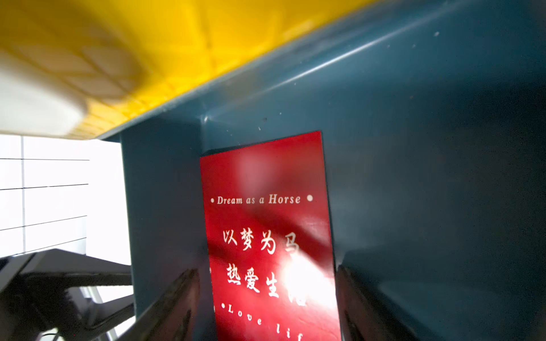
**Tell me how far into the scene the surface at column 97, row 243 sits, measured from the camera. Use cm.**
40.3 centimetres.

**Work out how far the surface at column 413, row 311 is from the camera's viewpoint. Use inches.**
3.2 inches.

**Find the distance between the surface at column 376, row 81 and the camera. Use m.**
0.085 metres.

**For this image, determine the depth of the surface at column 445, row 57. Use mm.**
72 millimetres.

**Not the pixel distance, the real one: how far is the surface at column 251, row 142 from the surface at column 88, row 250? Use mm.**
564 millimetres.

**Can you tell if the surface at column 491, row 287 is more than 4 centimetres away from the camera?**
Yep.

